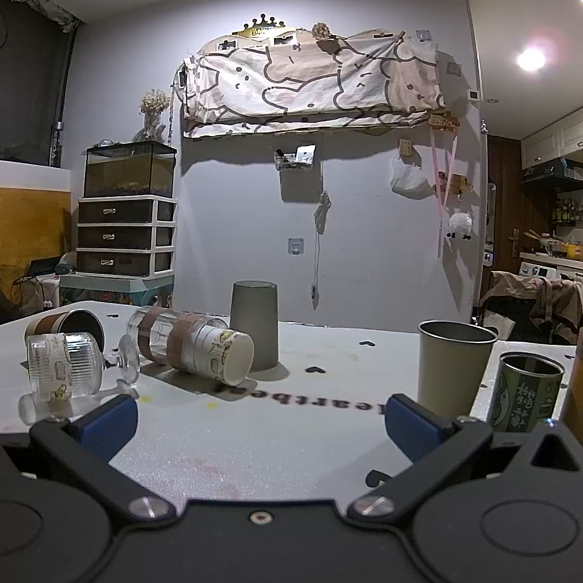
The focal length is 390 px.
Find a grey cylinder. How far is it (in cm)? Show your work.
Location: (254, 303)
Endpoints: (253, 281), (254, 370)
Size in the image = √((254 − 253)² + (370 − 281)²) = 89 px
True size ≈ 12.2 cm
Depth = focal length × true size / size in the image = 390 × 12.2 / 89 = 53.5 cm
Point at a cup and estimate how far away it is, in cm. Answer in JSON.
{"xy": [455, 352], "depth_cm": 32.3}
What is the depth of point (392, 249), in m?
1.28
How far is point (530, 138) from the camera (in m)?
2.54
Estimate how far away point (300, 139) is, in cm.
128.8
